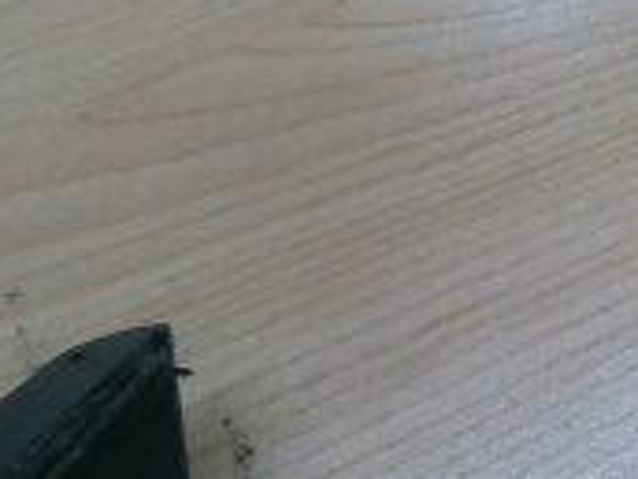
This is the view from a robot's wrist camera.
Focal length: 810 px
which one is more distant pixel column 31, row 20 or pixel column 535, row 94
Pixel column 31, row 20
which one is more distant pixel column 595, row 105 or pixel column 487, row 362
Pixel column 595, row 105
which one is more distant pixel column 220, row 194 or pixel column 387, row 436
Pixel column 220, row 194
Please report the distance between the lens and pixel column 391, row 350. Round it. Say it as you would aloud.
Eleven centimetres
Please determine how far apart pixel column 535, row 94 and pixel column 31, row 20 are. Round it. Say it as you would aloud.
Nine centimetres
